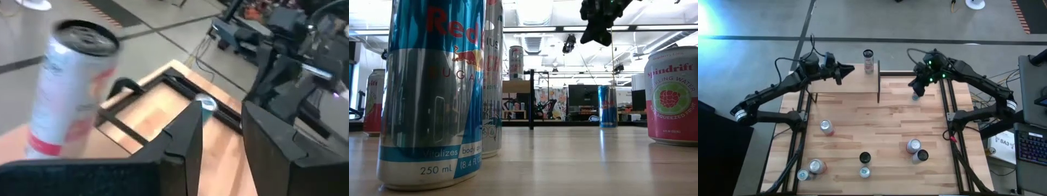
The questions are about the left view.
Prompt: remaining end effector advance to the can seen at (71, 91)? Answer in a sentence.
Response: The fingertips would draw level with the can seen at (71, 91) after a forward move of 80 mm.

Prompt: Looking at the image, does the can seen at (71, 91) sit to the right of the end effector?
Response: no

